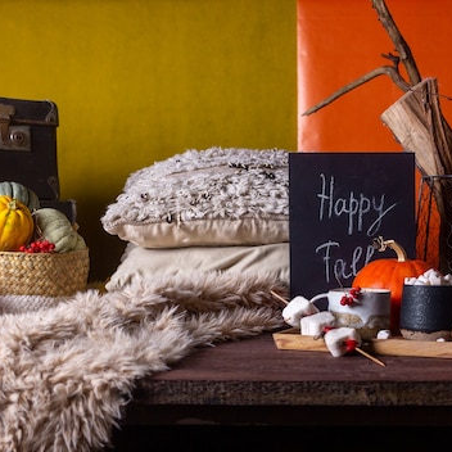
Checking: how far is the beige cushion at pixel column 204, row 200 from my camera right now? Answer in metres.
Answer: 1.96 m
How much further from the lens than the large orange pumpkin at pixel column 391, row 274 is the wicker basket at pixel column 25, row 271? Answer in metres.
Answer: 0.34 m
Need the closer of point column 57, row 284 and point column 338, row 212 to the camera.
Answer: Point column 338, row 212
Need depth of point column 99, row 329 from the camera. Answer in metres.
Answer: 1.54 m
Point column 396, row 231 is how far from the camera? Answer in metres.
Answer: 1.75 m
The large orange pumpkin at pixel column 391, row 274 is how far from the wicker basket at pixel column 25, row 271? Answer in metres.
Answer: 0.63 m
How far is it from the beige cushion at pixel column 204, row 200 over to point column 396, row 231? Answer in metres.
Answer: 0.34 m
